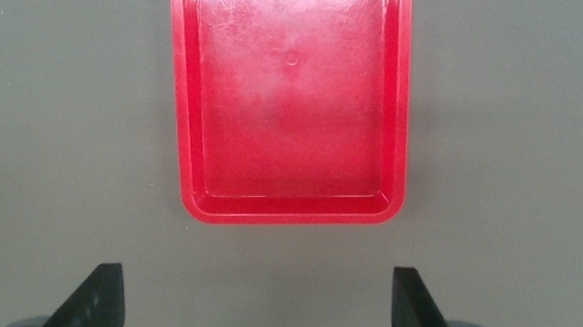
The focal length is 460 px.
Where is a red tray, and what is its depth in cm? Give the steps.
Location: (291, 20)
Edges: (175, 77), (408, 77)
Span in the image = 408 - 175 = 233 px
Actual span ~ 26.2 cm
Distance from the camera = focal length * actual span / span in the image = 460 * 26.2 / 233 = 51.7 cm
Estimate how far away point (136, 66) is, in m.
0.55
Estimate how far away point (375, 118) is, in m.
0.55
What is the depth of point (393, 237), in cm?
57.6
